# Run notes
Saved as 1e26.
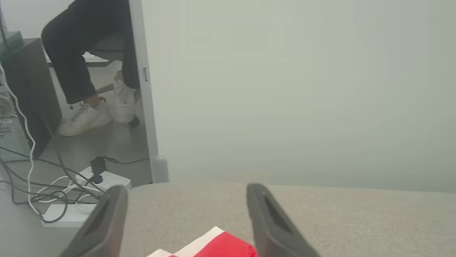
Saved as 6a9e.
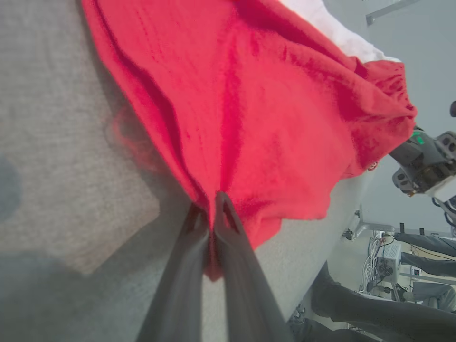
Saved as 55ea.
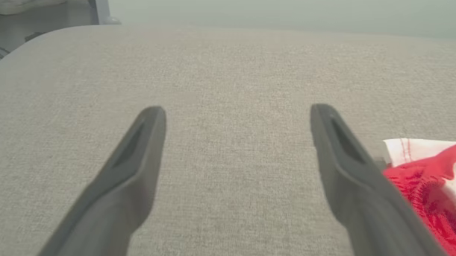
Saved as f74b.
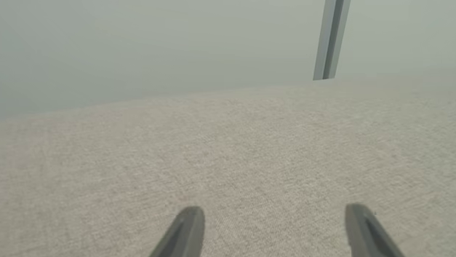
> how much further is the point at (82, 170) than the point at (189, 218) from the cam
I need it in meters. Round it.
0.11 m
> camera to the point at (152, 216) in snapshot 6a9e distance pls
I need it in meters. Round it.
0.11 m
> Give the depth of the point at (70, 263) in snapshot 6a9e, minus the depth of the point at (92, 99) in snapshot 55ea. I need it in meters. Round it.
-0.27 m
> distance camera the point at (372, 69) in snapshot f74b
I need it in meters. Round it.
0.86 m
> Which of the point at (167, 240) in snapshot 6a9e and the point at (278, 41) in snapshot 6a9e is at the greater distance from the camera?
the point at (278, 41) in snapshot 6a9e
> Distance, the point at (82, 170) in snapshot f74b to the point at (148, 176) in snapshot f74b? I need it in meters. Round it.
0.04 m
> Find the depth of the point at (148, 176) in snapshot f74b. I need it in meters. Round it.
0.20 m
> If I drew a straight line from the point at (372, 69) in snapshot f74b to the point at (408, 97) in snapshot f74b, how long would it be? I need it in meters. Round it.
0.56 m
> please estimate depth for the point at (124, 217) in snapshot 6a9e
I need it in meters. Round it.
0.10 m
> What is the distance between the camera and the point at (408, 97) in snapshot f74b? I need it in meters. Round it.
0.34 m
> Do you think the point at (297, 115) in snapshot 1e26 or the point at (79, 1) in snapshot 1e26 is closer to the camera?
the point at (297, 115) in snapshot 1e26
